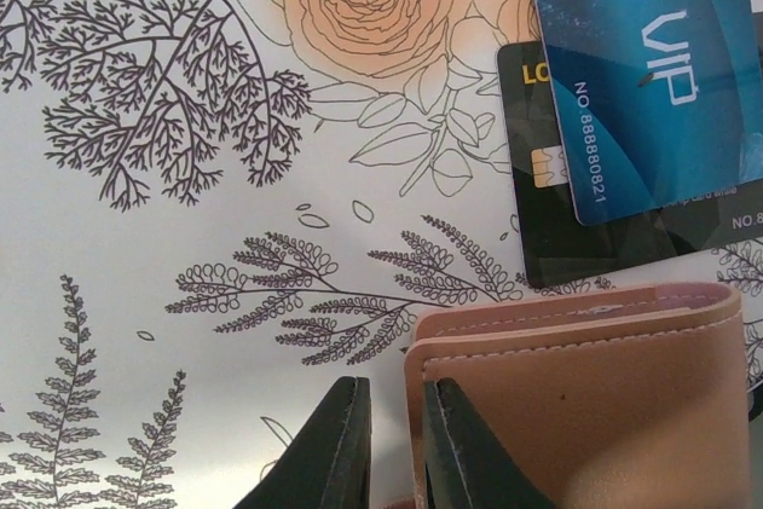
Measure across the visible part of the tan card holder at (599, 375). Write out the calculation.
True size: about 7.0 cm
Opposite edges: (409, 405), (745, 394)
Size in the image = sqrt((745 - 409)^2 + (405 - 394)^2) = 336 px
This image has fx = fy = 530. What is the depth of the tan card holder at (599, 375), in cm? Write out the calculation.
Depth = focal length * true size / size in the image = 530 * 7.0 / 336 = 11.0 cm
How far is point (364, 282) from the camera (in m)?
0.109
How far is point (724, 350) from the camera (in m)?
0.106
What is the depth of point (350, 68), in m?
0.105
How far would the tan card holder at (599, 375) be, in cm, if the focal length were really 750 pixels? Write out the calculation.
Depth = focal length * true size / size in the image = 750 * 7.0 / 336 = 15.6 cm
